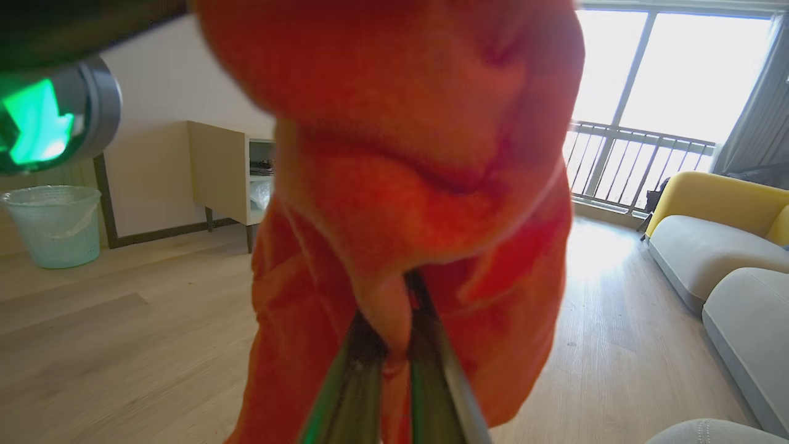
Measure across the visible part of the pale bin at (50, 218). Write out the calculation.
Real span ≈ 28.4 cm
Edges: (50, 185), (50, 268)
Span in pixels = 268 − 185 = 83 px
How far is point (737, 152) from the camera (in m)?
2.350
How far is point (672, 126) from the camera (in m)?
2.673
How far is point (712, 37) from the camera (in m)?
2.392
